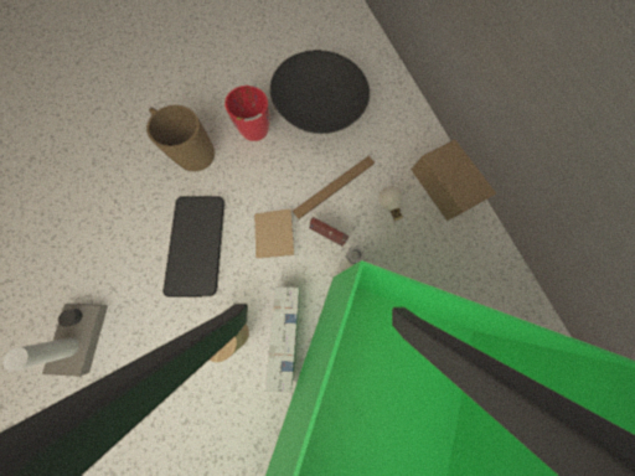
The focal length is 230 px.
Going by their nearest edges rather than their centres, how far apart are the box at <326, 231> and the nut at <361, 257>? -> 10 mm
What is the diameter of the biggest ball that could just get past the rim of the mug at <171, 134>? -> 66 mm
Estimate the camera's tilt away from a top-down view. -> 14°
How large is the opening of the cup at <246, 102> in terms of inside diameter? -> 60 mm
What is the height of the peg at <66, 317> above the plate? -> 11 mm
